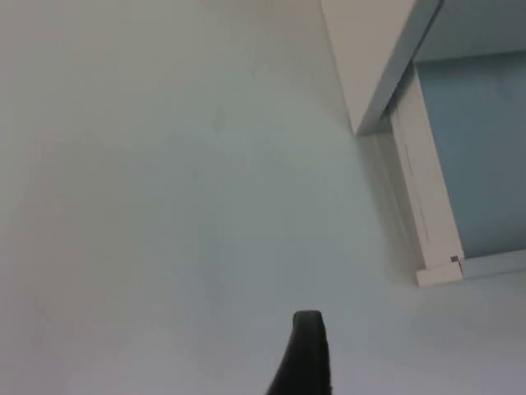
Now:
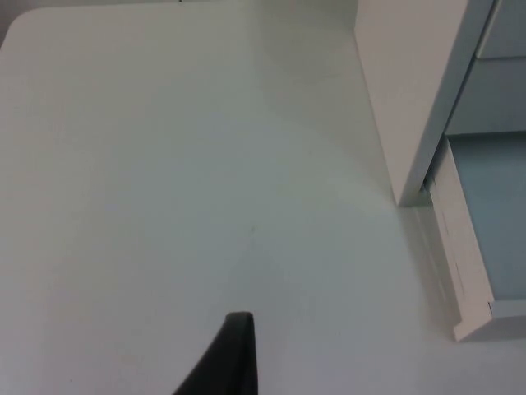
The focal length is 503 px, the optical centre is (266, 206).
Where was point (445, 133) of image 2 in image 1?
[413, 58]
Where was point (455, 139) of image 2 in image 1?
[423, 62]
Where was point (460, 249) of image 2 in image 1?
[426, 193]
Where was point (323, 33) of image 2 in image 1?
out of view
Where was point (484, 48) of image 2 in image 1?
out of view
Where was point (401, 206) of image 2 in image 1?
[359, 135]
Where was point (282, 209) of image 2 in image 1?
[225, 147]
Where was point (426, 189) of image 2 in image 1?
[387, 117]
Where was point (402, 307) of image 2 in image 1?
[362, 253]
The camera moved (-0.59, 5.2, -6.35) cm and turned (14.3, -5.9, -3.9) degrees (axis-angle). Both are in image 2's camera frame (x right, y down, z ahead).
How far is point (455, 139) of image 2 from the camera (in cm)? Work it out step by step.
Match in image 1: (423, 62)
Lens distortion: small
With the camera's turn undone = (423, 62) rotated by (-14.3, 5.9, 3.9) degrees = (480, 201)
Shift in y = 201 - 139 = 62 px
Pixels from centre = 201 - 206 = -5 px
Depth = (focal length · move down - pixels from centre · move ahead) / shift = (503 · 5.2 - (-5) · (-6.35)) / 62 = (2615.6 - 31.75) / 62 = 2583.85 / 62 = 41.7 cm
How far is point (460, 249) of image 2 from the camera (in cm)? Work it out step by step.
Match in image 1: (426, 193)
Lens distortion: small
With the camera's turn undone = (426, 193) rotated by (-14.3, 5.9, 3.9) degrees = (487, 336)
Shift in y = 336 - 249 = 87 px
Pixels from centre = 336 - 206 = 130 px
Depth = (focal length · move down - pixels from centre · move ahead) / shift = (503 · 5.2 - 130 · (-6.35)) / 87 = (2615.6 - (-825.5)) / 87 = 3441.1 / 87 = 39.6 cm
